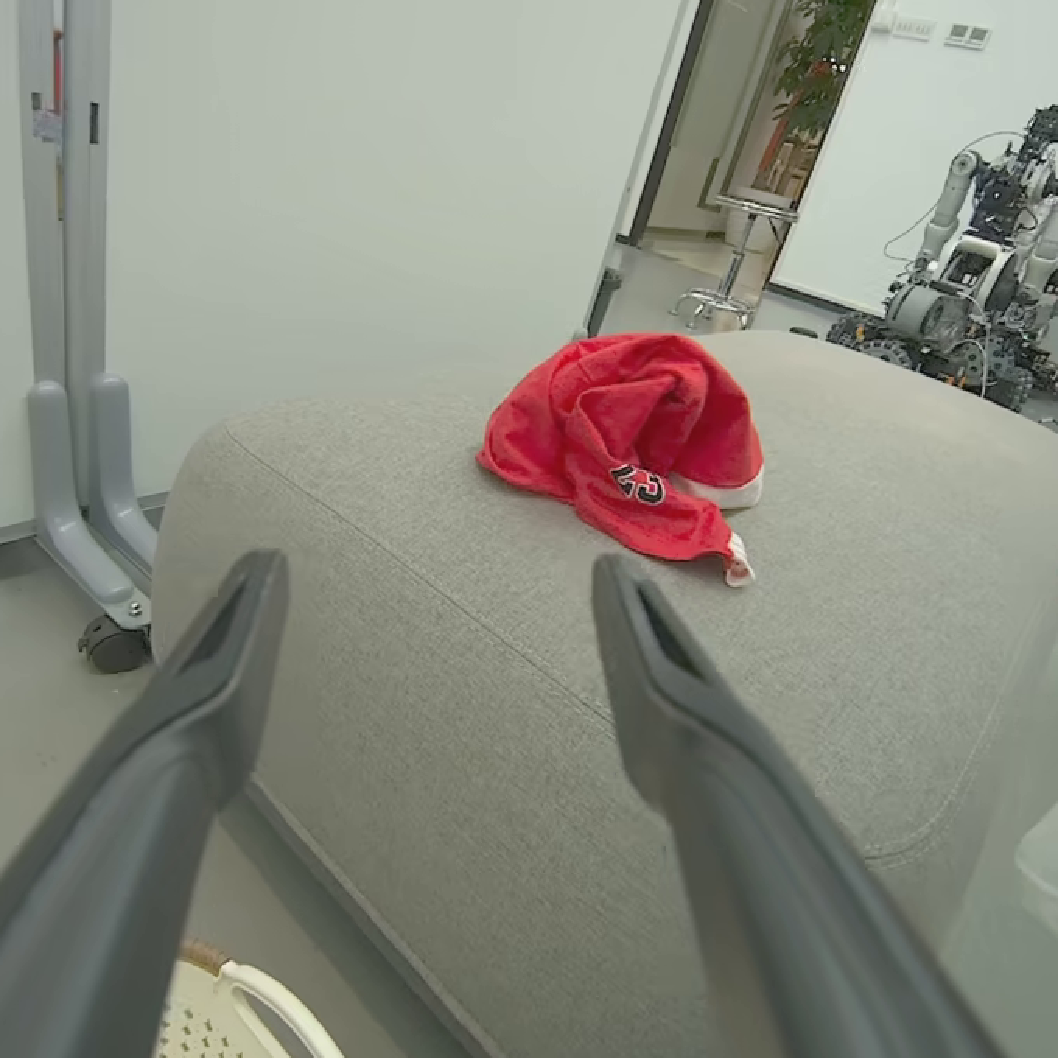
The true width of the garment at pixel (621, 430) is 0.166 m.
